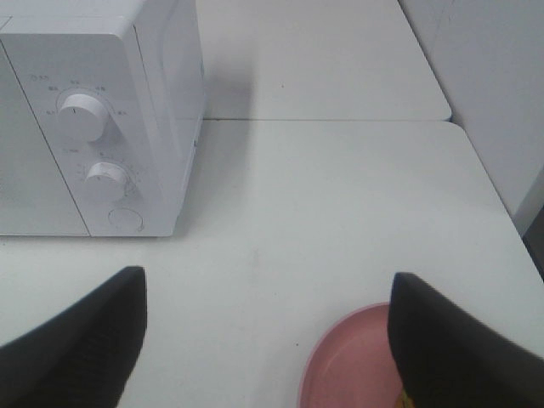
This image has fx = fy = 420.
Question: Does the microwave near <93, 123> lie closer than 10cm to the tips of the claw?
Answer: No.

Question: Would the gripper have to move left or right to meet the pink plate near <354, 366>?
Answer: Right.

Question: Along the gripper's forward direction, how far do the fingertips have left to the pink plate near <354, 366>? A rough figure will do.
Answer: Roughly 20cm.

